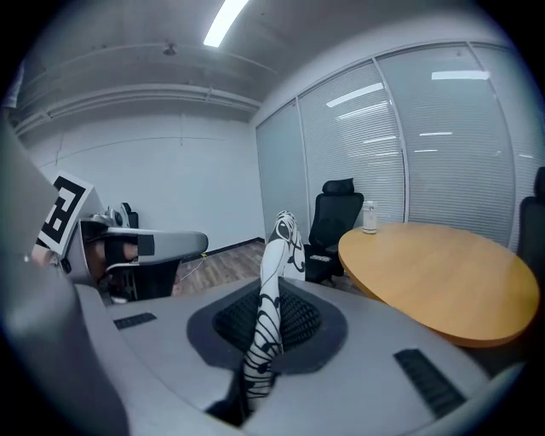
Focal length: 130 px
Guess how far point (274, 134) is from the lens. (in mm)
Depth: 1838mm.
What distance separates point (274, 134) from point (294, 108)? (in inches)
approx 19.8in
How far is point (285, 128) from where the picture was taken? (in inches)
That's 64.5in.
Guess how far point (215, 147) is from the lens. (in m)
Looks like 1.988m.
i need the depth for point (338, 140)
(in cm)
It's 112.8cm away.
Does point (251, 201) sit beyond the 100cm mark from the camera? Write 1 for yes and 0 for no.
1
